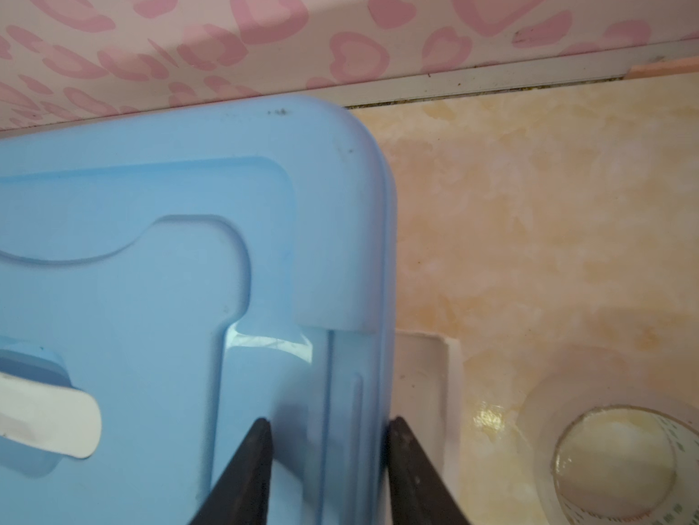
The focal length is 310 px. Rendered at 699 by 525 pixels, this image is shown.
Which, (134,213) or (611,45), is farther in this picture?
(611,45)

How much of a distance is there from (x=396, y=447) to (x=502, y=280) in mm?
194

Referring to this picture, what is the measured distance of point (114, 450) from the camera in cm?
11.1

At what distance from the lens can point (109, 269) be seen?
0.118 m

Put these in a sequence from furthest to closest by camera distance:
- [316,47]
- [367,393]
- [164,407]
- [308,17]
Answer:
[316,47] → [308,17] → [164,407] → [367,393]

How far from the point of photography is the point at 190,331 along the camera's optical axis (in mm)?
104

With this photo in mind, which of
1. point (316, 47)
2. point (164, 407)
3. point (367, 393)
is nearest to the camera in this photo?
point (367, 393)

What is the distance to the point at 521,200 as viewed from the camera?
0.245 metres

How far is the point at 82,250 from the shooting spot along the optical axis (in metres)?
0.125

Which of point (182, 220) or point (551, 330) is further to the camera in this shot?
point (551, 330)

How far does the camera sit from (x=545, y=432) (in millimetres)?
187

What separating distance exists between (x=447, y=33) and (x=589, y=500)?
33.3 cm

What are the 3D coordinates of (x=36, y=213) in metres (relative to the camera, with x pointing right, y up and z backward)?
(-0.152, 0.022, -0.136)

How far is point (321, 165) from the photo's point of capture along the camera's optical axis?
0.300 ft

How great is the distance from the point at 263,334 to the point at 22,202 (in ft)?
0.495

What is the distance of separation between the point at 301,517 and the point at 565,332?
0.220 m

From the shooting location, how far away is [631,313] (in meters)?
0.220

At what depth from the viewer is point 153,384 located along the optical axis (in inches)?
4.23

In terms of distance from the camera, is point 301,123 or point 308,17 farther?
point 308,17

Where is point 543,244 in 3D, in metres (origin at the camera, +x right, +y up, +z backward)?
(0.142, 0.012, -0.238)

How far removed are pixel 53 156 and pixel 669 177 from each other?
1.190ft

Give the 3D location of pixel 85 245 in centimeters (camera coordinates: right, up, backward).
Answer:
(-11.6, 0.7, -12.5)

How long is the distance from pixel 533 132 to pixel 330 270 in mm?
237
